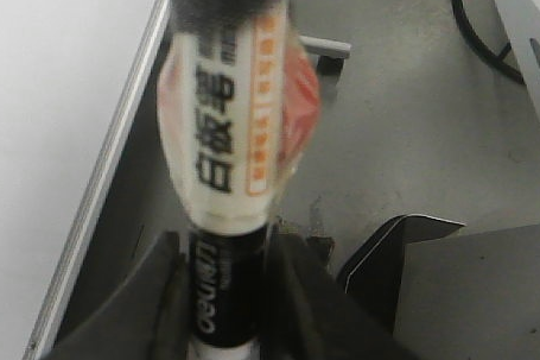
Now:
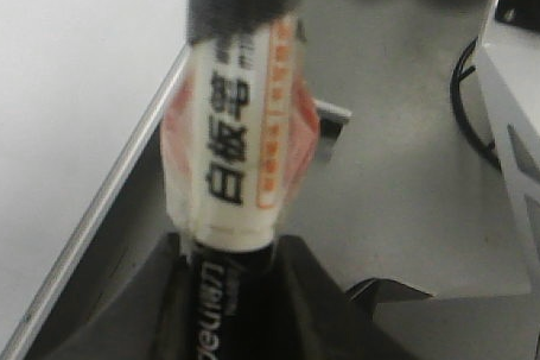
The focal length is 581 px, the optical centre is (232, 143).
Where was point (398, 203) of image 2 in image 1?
[412, 132]
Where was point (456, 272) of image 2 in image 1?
[482, 193]
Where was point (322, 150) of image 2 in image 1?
[326, 90]
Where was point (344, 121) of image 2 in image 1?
[345, 55]
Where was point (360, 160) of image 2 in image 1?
[366, 93]
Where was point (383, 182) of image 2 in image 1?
[394, 112]
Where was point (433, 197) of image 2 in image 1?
[449, 120]
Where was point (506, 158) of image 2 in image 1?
[531, 75]
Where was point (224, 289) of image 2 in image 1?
moved
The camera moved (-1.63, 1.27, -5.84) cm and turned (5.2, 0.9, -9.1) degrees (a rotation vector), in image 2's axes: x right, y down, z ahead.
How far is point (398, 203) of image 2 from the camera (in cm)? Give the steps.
Match in image 1: (412, 132)
Lens distortion: small
Without the rotation = (412, 132) rotated by (-5.2, -0.9, 9.1) degrees = (398, 212)
Shift in y = 212 - 203 = 9 px, too small to triangulate
Depth ≈ 124.3 cm
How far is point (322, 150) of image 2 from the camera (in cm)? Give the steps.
Match in image 1: (326, 90)
Lens distortion: small
Without the rotation = (326, 90) rotated by (-5.2, -0.9, 9.1) degrees = (319, 157)
Shift in y = 157 - 150 = 7 px, too small to triangulate
Depth ≈ 131.1 cm
